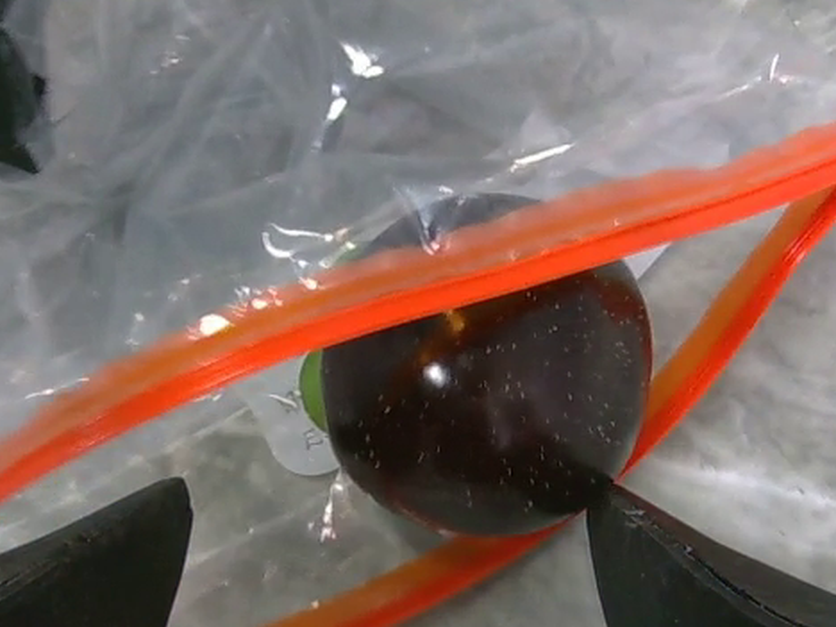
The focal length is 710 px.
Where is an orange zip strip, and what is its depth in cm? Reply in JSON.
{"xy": [593, 227], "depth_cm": 12.7}
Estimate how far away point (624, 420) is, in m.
0.134
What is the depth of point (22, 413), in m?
0.189
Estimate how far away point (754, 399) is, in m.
0.163
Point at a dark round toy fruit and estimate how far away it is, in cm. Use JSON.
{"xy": [486, 417], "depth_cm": 12.2}
